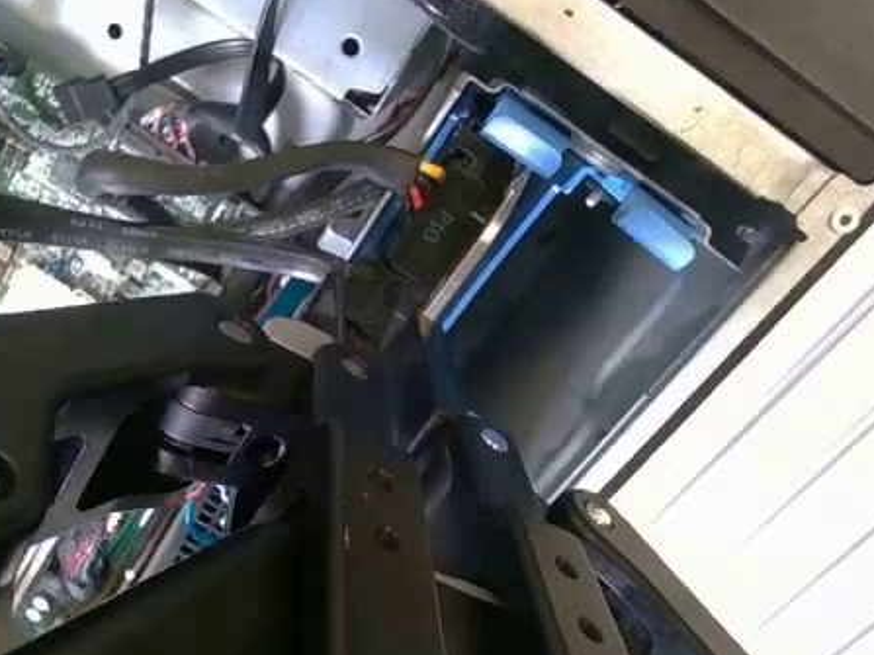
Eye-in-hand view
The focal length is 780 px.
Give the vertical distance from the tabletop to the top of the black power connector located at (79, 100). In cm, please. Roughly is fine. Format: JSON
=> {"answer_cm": 3}
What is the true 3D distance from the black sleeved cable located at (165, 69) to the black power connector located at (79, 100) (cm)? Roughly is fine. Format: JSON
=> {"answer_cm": 3}
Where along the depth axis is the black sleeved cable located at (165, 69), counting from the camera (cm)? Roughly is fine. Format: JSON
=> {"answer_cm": 27}
